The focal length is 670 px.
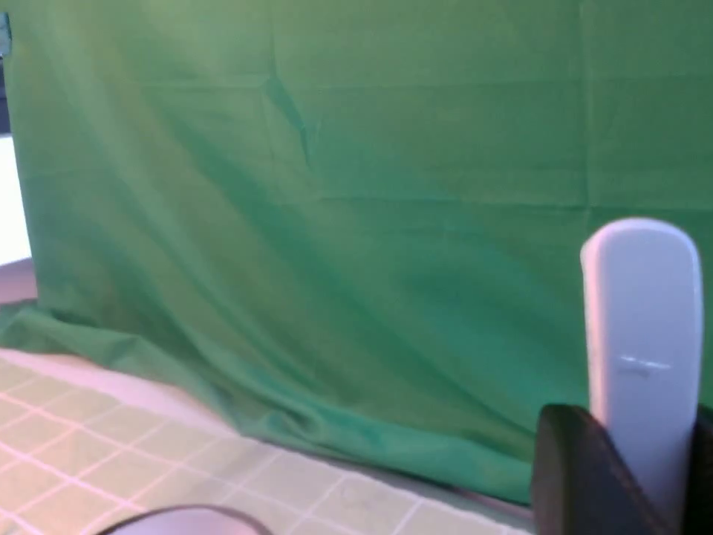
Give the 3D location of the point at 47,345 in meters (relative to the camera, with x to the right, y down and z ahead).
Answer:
(-0.254, 0.064, 0.564)

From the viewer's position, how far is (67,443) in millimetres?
422

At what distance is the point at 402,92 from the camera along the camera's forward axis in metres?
0.354

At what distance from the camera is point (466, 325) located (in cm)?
36.0

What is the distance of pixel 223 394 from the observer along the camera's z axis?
466mm

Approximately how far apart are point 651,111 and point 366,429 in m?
0.237

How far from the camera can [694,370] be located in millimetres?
98

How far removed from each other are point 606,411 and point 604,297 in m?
0.017

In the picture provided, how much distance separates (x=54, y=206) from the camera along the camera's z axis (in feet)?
1.948

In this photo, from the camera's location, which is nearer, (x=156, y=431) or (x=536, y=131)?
(x=536, y=131)

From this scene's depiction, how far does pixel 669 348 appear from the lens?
0.323ft

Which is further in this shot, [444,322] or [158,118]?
[158,118]

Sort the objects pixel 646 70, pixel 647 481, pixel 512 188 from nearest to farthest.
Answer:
pixel 647 481 → pixel 646 70 → pixel 512 188

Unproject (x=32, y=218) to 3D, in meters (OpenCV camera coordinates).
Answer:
(-0.293, -0.044, 0.625)

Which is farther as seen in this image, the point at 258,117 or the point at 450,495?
the point at 258,117

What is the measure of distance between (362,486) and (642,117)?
0.764ft

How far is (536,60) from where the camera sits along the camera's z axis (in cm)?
30.7

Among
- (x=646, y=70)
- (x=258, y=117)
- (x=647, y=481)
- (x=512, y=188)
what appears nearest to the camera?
(x=647, y=481)

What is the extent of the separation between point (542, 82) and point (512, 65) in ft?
0.058

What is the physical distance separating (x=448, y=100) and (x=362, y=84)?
0.055 metres

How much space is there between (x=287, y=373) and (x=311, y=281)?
7.9 centimetres

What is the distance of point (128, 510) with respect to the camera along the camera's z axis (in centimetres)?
35.9

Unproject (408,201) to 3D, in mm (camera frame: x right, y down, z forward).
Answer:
(28, -35, 361)
